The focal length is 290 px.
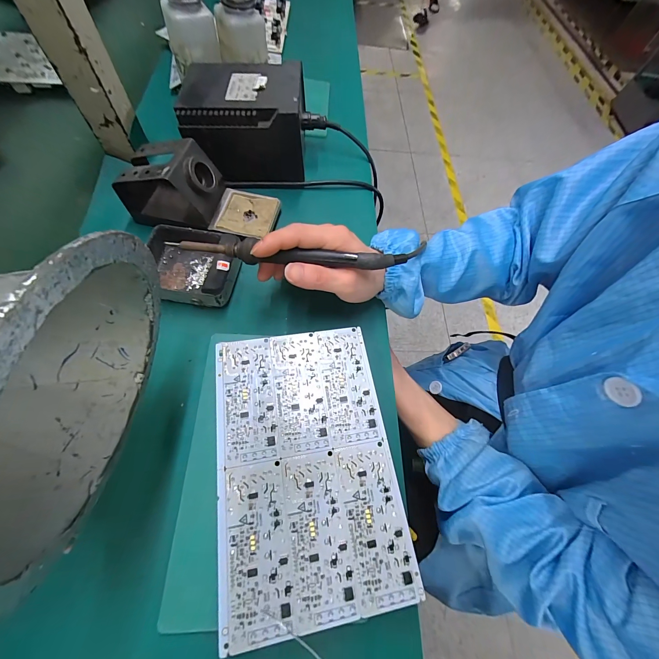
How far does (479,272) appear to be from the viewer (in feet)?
1.093

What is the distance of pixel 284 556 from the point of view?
0.202m

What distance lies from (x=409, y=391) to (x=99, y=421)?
0.966ft

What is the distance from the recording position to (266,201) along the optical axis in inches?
14.02

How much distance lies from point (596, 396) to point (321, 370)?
0.207m

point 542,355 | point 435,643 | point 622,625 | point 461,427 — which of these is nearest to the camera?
point 622,625

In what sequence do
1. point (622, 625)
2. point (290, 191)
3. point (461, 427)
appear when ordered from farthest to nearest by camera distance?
1. point (290, 191)
2. point (461, 427)
3. point (622, 625)

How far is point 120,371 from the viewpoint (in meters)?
0.219

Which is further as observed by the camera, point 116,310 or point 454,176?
point 454,176

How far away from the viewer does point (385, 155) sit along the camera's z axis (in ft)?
5.078

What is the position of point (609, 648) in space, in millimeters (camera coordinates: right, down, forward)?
(208, 237, 215)

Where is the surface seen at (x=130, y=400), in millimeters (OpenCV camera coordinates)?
(-153, 55, 222)

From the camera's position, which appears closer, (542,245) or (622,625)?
(622,625)

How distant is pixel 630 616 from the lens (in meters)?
0.187

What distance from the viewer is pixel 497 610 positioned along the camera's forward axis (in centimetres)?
35.3

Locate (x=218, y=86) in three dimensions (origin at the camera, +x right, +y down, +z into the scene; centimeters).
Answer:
(-12.6, -27.6, 32.8)

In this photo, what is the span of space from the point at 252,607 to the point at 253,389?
0.143 metres

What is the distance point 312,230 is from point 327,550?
0.244 meters

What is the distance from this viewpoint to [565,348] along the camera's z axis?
27.2 centimetres

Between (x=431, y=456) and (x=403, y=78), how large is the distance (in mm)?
2423

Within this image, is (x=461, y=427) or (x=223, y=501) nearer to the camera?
(x=223, y=501)

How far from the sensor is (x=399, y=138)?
5.302 feet

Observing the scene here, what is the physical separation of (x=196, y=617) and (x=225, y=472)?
95 millimetres
